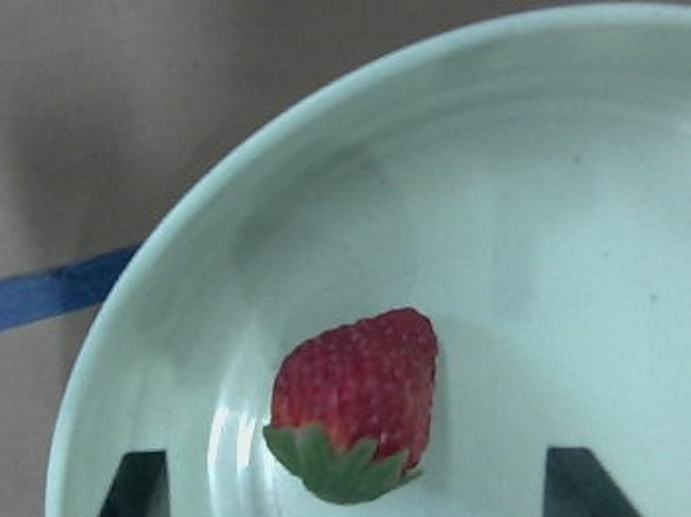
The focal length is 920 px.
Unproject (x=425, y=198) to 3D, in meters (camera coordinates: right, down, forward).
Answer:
(0.015, -0.011, 0.177)

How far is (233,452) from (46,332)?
0.150ft

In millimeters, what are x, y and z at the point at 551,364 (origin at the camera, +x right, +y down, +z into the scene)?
(43, 22, 197)

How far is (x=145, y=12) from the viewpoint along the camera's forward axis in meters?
0.164

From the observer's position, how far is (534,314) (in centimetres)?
19.2

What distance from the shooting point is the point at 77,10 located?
162mm

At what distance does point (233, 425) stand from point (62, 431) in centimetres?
3.8

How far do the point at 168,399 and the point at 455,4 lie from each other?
0.092 metres

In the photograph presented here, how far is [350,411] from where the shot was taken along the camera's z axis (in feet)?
0.547

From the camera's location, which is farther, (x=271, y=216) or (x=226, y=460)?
(x=226, y=460)

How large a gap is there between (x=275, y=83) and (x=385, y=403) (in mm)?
62

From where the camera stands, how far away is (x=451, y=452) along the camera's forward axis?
0.201m

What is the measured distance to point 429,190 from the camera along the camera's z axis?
0.577ft

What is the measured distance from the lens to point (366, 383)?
0.168 metres

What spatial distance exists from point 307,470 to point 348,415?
0.015 m

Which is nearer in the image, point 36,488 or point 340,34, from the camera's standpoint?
point 340,34

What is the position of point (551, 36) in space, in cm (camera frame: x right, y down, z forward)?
(3.4, -3.6, 15.4)

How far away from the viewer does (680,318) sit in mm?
197

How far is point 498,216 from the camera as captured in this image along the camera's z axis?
0.597 feet

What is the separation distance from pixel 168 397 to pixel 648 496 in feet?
0.365

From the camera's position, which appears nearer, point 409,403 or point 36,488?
point 409,403
